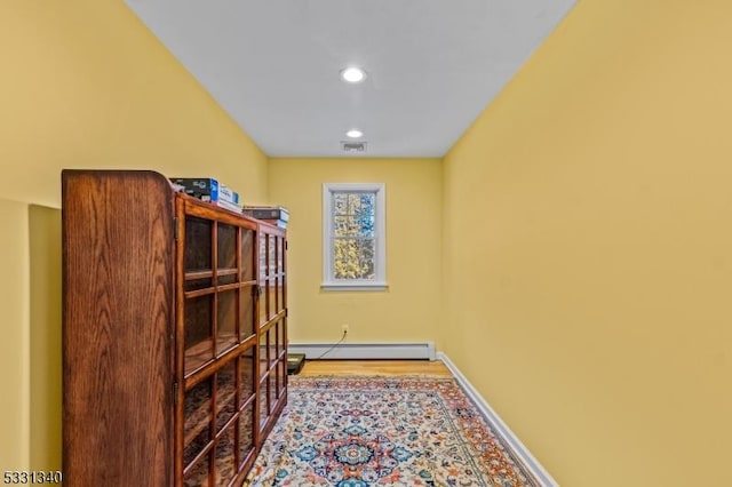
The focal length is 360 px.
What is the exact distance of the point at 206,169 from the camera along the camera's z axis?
2.45 metres

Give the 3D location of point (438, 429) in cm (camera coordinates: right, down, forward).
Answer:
(49, 126, 246)

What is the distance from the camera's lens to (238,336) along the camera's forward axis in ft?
6.08

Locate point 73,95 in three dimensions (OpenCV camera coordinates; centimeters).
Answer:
(-105, -53, 130)

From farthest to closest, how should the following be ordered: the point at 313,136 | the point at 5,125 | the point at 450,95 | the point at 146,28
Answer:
the point at 313,136 > the point at 450,95 > the point at 146,28 > the point at 5,125

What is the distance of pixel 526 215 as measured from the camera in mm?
2061

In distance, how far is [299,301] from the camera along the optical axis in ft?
13.5

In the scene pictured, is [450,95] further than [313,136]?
No

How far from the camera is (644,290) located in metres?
1.23

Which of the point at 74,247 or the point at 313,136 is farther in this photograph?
the point at 313,136

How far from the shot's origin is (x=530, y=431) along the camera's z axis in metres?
2.01

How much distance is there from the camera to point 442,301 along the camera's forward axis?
411 centimetres

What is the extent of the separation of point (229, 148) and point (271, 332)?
58.3 inches

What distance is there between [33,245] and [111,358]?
434 millimetres

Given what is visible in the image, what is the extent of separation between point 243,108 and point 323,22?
47.6 inches

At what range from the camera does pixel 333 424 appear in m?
2.53

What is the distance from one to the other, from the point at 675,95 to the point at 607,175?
0.34 metres

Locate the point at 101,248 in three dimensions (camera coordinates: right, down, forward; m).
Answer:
(-0.87, 0.02, 1.20)

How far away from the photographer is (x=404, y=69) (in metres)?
2.12

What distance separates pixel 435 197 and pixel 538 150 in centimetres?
222

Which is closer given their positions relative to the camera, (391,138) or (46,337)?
(46,337)

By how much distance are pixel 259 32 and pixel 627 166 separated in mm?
1697

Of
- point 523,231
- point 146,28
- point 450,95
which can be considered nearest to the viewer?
point 146,28
